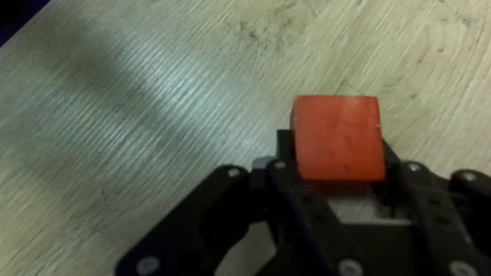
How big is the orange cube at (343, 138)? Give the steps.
True span ≈ 3.9 cm
Edge pixels: (293, 138), (381, 139)
Apparent span = √((381 - 293)² + (139 - 138)²) = 88 px
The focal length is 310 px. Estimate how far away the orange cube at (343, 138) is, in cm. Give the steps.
Distance from the camera = focal length · true span / apparent span = 310 · 3.9 / 88 = 13.7 cm
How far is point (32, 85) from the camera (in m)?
0.211
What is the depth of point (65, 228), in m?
0.186
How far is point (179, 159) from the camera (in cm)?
19.4
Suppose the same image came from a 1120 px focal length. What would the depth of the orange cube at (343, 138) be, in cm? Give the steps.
Distance from the camera = focal length · true span / apparent span = 1120 · 3.9 / 88 = 49.6 cm
